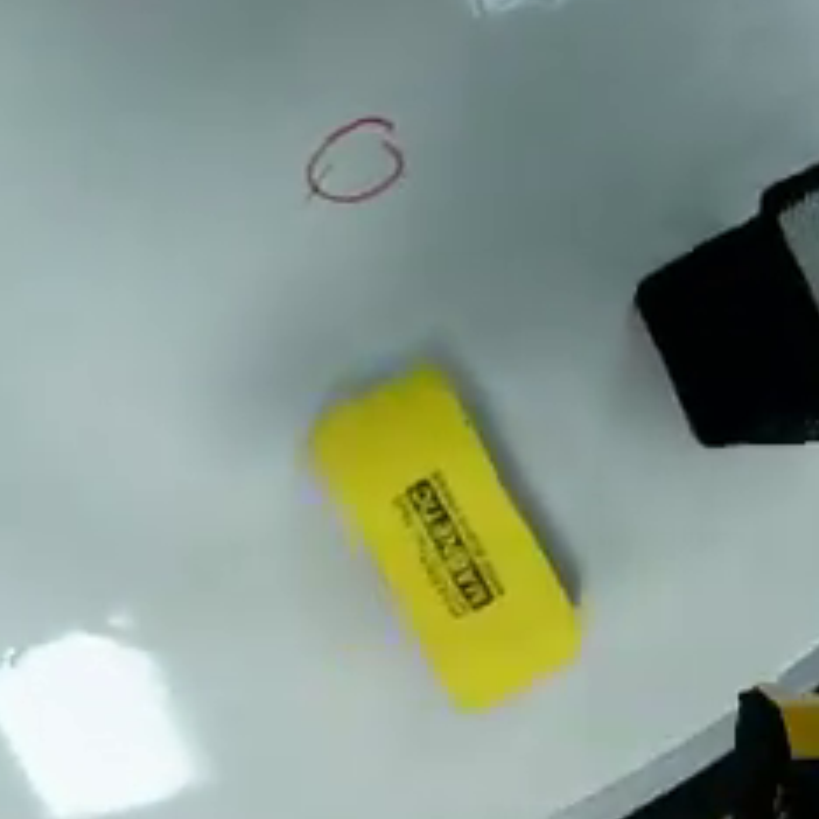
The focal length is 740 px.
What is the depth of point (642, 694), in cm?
24.5
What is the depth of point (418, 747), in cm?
24.3
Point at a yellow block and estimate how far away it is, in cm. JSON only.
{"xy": [407, 467], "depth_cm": 23.1}
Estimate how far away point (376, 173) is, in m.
0.269
